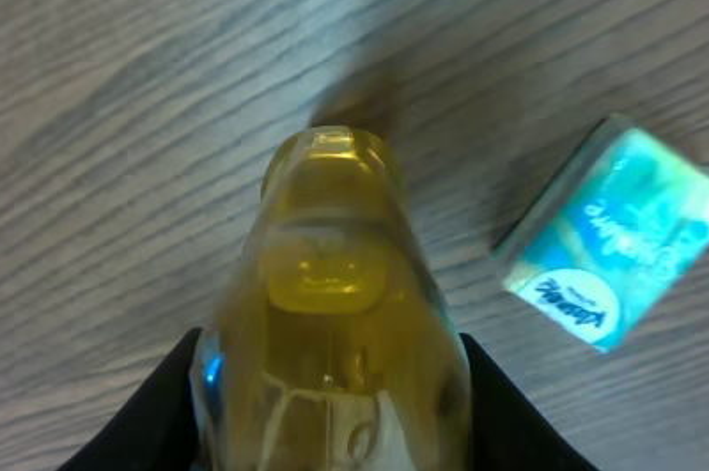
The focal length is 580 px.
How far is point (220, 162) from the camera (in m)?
0.238
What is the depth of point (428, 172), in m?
0.230
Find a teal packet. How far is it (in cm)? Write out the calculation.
Position in the image: (631, 209)
Edges: (548, 313), (680, 154)
Size in the image = √((680 - 548)² + (313 - 154)²) = 207 px
Physical size ≈ 7.3 cm
Distance from the camera = focal length × physical size / size in the image = 580 × 7.3 / 207 = 20.5 cm
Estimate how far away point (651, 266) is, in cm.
20.2
